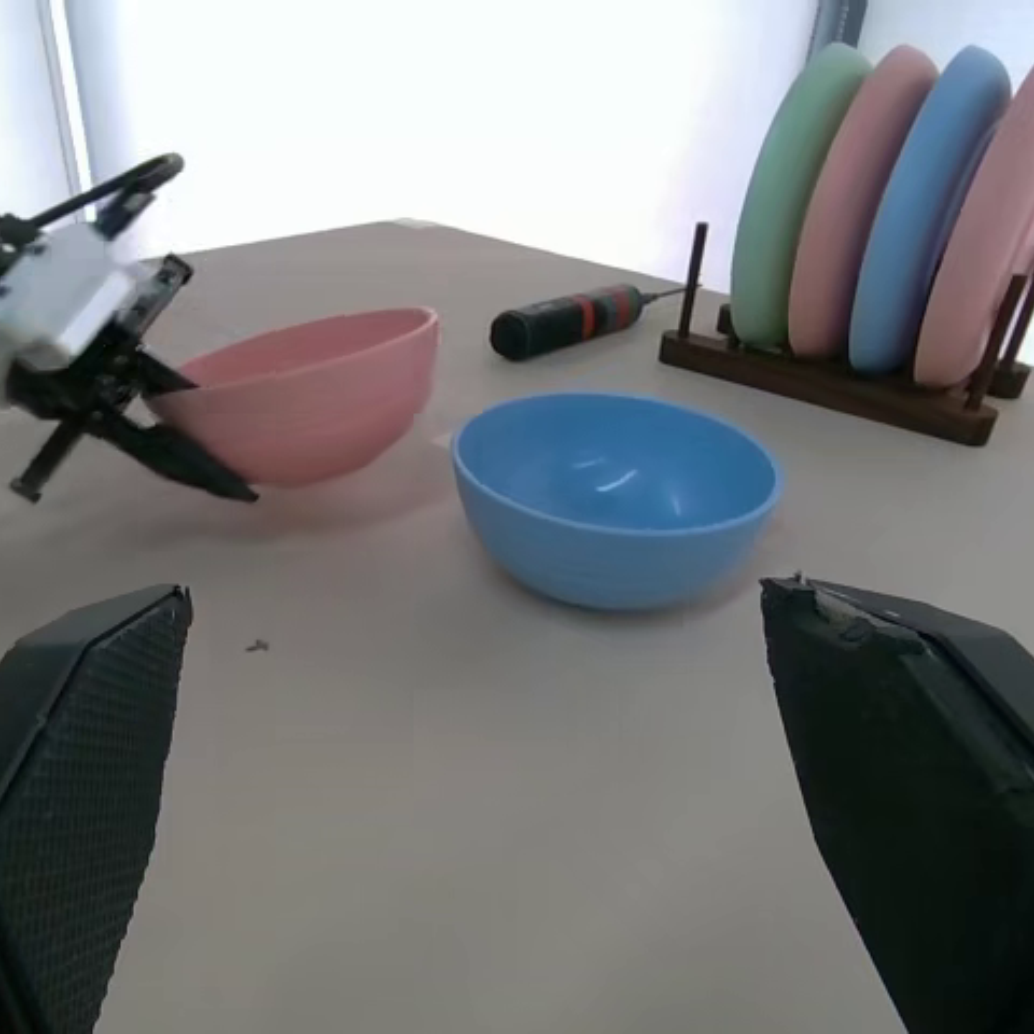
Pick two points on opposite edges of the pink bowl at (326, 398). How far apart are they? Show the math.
Physical span ≈ 10.8 cm
Endpoints: (190, 433), (432, 372)
Apparent span = √((432 − 190)² + (433 − 372)²) = 250 px
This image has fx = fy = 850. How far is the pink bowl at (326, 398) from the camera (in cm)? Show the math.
Depth = focal length × physical span ÷ apparent span = 850 × 10.8 ÷ 250 = 36.7 cm
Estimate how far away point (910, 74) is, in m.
0.451
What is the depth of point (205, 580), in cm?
35.2
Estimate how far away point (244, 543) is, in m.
0.377
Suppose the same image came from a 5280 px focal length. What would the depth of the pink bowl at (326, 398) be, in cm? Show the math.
Depth = focal length × physical span ÷ apparent span = 5280 × 10.8 ÷ 250 = 228.1 cm
